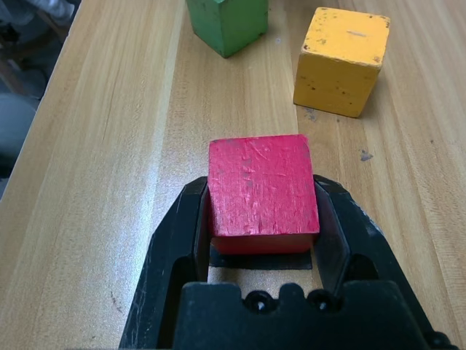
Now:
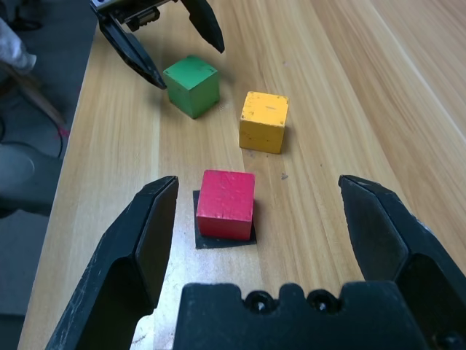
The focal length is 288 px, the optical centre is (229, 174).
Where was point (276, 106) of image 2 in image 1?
[366, 31]
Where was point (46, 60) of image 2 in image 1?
hidden
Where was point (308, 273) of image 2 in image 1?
hidden
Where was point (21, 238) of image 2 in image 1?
hidden
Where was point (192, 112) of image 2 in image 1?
[223, 47]
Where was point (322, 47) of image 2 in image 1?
out of view
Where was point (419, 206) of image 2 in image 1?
out of view
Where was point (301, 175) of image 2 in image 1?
[396, 155]
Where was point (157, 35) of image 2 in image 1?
out of view
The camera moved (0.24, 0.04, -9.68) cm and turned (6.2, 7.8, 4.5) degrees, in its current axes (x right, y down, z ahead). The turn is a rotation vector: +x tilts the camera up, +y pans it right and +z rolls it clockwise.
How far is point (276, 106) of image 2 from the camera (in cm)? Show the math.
In image 1: (366, 31)
Lens distortion: small
Corrected for the turn = (366, 31) rotated by (-6.2, -7.8, -4.5) degrees = (306, 66)
Parallax in y = 66 - 106 = -40 px
Pixels from centre = 66 - 174 = -108 px
Depth = (focal length * move down - pixels from centre * move ahead) / parallax = (288 * 0.04 - (-108) * (-9.68)) / (-40) = (11.52 - 1045.44) / (-40) = -1033.92 / (-40) = 25.8 cm
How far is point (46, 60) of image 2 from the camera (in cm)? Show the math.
In image 1: hidden, so can't triangulate
Depth by eye ≈ 150.7 cm
